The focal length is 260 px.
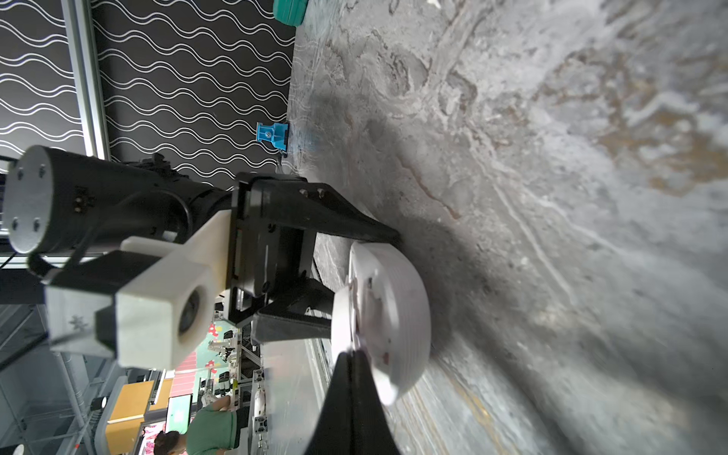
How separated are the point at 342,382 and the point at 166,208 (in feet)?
0.584

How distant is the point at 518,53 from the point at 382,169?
10.0cm

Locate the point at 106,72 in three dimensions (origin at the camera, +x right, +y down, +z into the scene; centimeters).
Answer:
(-51.8, -29.4, 53.4)

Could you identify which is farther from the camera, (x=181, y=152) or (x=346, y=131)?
(x=181, y=152)

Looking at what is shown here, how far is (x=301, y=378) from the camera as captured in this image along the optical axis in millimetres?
341

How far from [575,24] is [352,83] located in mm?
193

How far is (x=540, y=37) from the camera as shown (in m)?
0.089

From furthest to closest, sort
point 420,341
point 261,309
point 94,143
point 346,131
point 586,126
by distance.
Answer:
point 94,143
point 346,131
point 261,309
point 420,341
point 586,126

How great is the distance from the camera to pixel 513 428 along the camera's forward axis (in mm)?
90

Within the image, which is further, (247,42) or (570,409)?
(247,42)

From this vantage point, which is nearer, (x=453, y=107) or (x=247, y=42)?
(x=453, y=107)

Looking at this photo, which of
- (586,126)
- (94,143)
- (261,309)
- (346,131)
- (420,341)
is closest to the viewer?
(586,126)

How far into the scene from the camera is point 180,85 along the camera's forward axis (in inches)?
22.97

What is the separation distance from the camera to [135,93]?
56.3cm

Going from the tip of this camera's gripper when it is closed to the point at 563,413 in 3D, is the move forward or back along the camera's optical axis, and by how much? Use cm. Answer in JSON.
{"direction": "back", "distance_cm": 1.8}

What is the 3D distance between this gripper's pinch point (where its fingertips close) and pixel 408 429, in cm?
7.9

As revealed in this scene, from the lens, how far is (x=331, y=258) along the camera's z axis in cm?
27.4

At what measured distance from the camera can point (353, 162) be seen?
23.1cm

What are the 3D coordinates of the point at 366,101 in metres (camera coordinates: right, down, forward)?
(0.011, -0.095, 0.213)

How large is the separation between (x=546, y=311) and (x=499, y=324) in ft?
0.060

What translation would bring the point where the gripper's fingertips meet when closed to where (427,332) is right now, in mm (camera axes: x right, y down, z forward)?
(31, -7, 14)

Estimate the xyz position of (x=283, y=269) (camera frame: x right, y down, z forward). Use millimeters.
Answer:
(-53, 33, 194)

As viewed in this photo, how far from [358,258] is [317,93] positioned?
0.975 feet

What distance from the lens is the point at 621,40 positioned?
0.227 ft

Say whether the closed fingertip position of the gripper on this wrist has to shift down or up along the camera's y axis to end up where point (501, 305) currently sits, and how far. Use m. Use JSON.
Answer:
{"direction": "up", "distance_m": 0.021}

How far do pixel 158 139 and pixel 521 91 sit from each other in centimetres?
75.3

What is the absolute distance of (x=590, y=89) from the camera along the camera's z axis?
0.246 feet
